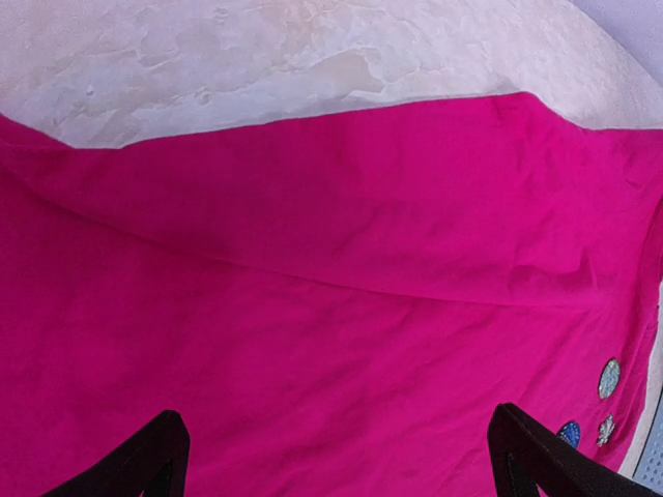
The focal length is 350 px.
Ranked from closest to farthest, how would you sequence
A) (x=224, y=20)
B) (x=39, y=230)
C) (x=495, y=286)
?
1. (x=39, y=230)
2. (x=224, y=20)
3. (x=495, y=286)

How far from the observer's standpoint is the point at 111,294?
14.2cm

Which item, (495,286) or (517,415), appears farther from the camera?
(495,286)

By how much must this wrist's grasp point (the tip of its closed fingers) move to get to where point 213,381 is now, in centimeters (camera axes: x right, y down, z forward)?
(-5.5, 1.2, 6.4)

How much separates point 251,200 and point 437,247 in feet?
0.347

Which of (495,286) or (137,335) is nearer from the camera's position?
(137,335)

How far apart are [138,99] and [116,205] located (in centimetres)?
5.2

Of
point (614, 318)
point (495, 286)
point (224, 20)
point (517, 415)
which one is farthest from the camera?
point (614, 318)

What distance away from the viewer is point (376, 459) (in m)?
0.186

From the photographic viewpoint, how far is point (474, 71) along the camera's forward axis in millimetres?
219

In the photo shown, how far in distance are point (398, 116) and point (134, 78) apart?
14.2 centimetres

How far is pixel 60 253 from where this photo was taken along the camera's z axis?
13.3cm

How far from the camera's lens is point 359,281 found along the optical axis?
183mm

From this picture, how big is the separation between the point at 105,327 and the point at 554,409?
0.330m

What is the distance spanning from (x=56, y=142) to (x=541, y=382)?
34.9 centimetres

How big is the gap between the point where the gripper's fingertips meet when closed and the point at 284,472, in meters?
0.104

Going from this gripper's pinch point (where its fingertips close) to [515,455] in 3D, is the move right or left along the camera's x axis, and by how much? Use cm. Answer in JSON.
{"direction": "right", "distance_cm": 4.4}

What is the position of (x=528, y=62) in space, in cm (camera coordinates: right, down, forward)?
(16.6, -15.2, 24.4)

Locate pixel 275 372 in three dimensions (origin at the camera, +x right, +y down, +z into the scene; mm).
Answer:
(-27, 62, 167)

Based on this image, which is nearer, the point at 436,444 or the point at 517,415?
the point at 517,415

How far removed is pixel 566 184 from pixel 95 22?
336 mm

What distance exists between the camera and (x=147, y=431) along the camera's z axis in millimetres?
79

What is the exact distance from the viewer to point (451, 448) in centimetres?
20.5

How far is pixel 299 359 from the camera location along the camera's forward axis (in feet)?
0.563

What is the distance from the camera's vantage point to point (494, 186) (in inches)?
8.50

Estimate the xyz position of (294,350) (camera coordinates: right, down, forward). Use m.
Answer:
(-0.017, 0.051, 0.171)

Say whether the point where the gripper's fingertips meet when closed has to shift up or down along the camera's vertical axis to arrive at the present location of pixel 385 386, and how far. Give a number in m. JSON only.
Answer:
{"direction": "down", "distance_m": 0.025}
